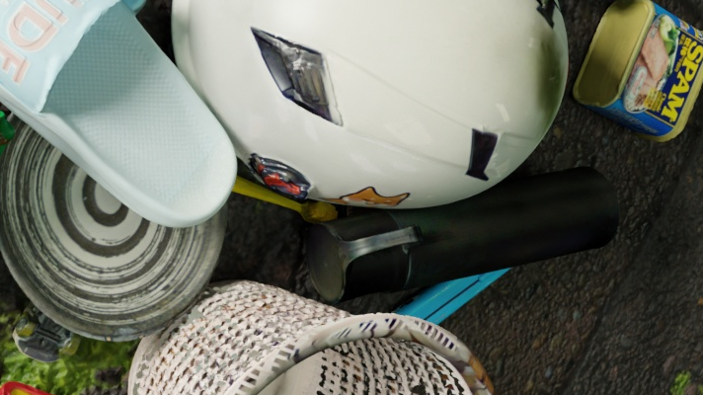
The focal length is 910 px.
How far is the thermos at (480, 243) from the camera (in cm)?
67.9
